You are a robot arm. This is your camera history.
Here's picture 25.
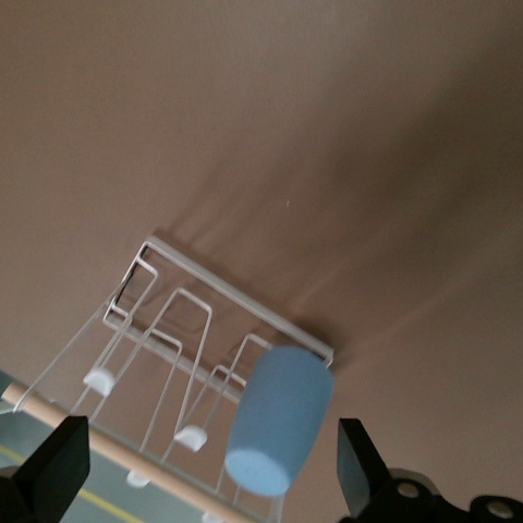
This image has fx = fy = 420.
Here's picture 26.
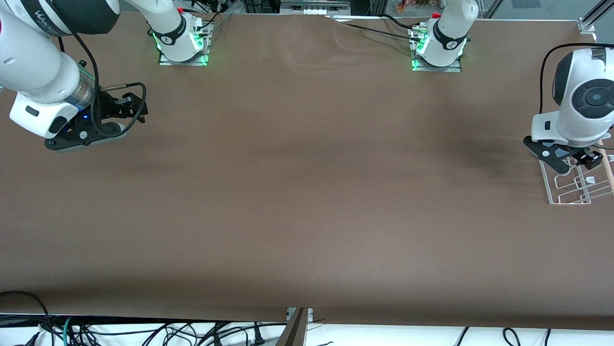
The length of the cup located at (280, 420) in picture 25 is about 12.7cm.
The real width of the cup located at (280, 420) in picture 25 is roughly 7.0cm.
